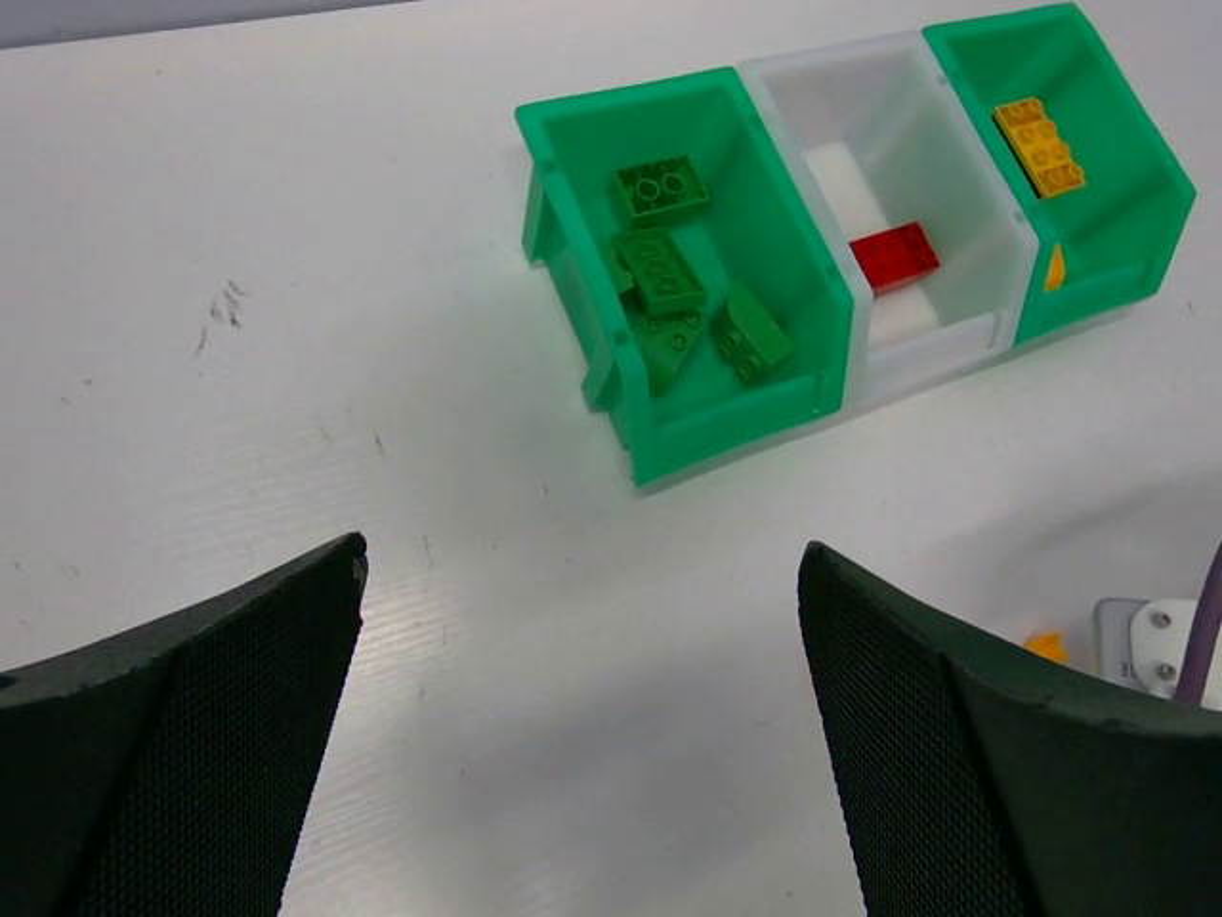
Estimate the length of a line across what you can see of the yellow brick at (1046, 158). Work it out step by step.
True span ≈ 6.1 cm
Endpoints: (1014, 104), (1066, 191)
Span in the image = √((1066 - 1014)² + (191 - 104)²) = 101 px
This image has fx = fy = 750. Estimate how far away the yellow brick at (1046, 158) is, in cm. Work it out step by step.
Distance = focal length × true span / span in the image = 750 × 6.1 / 101 = 45.3 cm
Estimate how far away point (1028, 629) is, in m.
0.411
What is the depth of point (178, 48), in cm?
40.8
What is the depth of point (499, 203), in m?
0.421
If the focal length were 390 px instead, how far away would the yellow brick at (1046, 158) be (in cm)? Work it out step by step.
Distance = focal length × true span / span in the image = 390 × 6.1 / 101 = 23.6 cm
